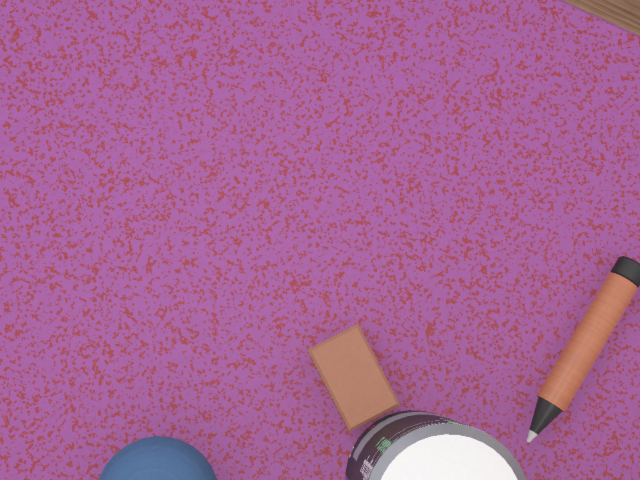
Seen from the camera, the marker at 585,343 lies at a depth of 567 millimeters.
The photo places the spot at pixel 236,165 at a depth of 585 millimeters.
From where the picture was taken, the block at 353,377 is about 557 millimeters away.
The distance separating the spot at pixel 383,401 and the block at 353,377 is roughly 18 millimeters.
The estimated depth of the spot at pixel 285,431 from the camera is 573 millimeters.
